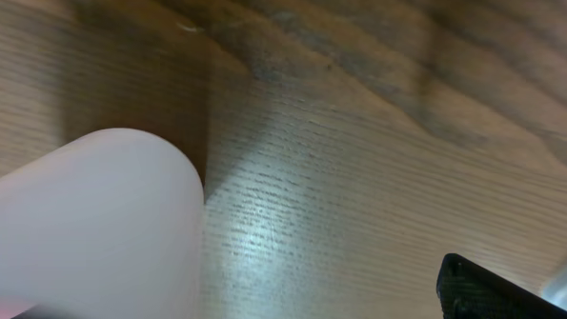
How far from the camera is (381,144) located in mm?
136

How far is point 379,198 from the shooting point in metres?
0.149

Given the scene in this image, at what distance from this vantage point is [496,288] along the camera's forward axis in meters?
0.070

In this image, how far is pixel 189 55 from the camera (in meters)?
0.113

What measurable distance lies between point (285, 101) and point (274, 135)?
1.6 centimetres

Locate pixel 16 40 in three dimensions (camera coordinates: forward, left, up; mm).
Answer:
(109, 94, 42)

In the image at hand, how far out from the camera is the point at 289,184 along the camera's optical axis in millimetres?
142

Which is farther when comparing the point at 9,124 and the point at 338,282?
the point at 338,282

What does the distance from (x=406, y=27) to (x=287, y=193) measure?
8.4cm

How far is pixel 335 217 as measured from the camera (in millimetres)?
153

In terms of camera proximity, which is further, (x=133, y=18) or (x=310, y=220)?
(x=310, y=220)

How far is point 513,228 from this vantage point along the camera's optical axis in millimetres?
163

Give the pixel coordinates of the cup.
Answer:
(92, 229)

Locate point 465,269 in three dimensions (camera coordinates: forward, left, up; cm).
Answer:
(8.2, -4.9, -2.9)

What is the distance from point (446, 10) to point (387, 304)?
0.160 meters

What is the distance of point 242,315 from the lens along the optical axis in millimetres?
182

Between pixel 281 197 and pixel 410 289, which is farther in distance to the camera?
pixel 410 289

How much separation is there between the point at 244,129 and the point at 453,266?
0.088 meters
